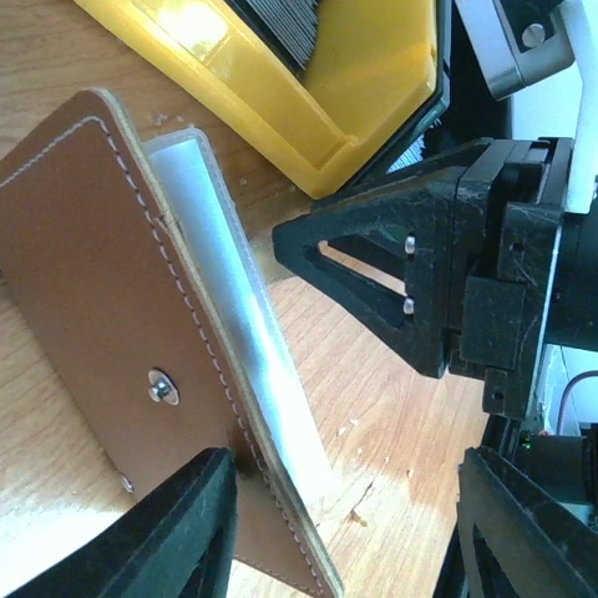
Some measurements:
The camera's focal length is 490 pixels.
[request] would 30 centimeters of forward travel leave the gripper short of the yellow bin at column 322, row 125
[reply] No.
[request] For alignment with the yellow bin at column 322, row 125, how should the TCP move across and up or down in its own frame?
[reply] Left by 0.9 centimeters; up by 5.4 centimeters.
